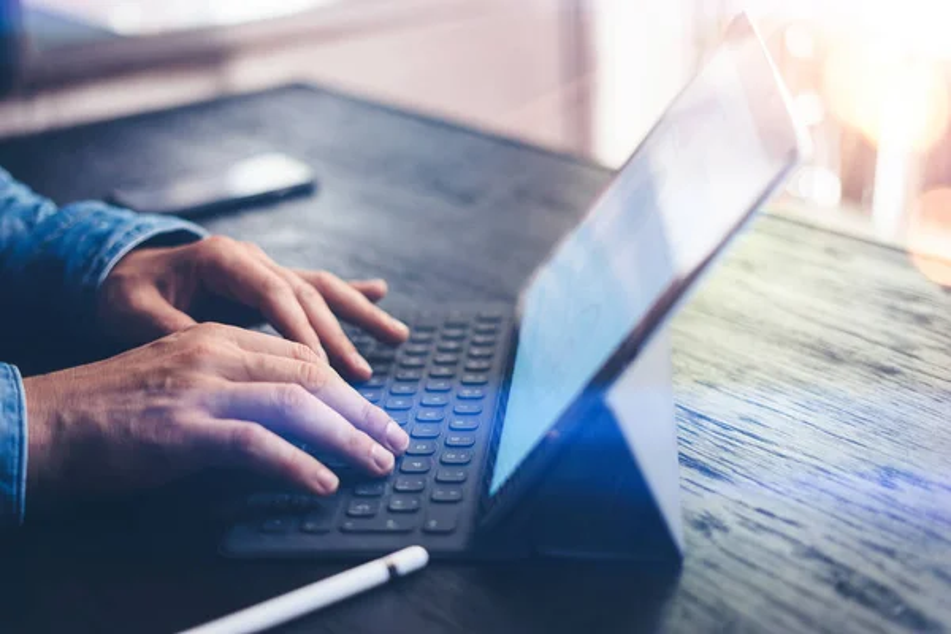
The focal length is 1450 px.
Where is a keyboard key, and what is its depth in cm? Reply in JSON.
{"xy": [381, 525], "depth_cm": 57.4}
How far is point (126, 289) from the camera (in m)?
0.746
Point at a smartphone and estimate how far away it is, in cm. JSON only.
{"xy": [222, 187], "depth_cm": 96.2}
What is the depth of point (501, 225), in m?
0.898
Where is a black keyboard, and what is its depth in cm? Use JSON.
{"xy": [436, 431], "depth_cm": 63.5}
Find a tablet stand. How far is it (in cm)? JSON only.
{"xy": [614, 476], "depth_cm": 54.2}
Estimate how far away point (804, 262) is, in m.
0.799
